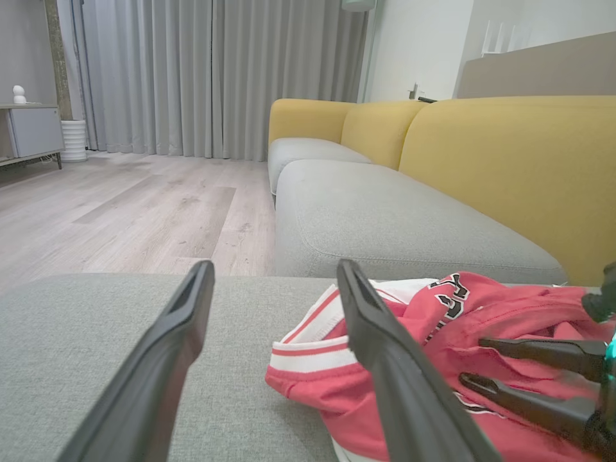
Q1. Is the spot at pixel (339,24) nearer to the point the photo was taken from than the spot at pixel (65,159)? Reply YES or NO.
A1. NO

Q2. Is the spot at pixel (183,33) nearer to the point the photo was taken from than the spot at pixel (75,228)? Reply YES or NO.
A2. NO

Q3. Is the spot at pixel (497,324) nearer to the point the photo was taken from than the spot at pixel (92,289)? Reply YES or NO.
A3. YES

Q4. Tell me the distance from the viewpoint to the spot at pixel (247,77). Round it.
A4. around 3.3 m

Q5. Between the spot at pixel (339,24) and the spot at pixel (247,77), how far is it? Round it.
A5. around 1.1 m

Q6. need distance the spot at pixel (183,33) to the spot at pixel (75,228)
Round it.
A6. around 2.6 m

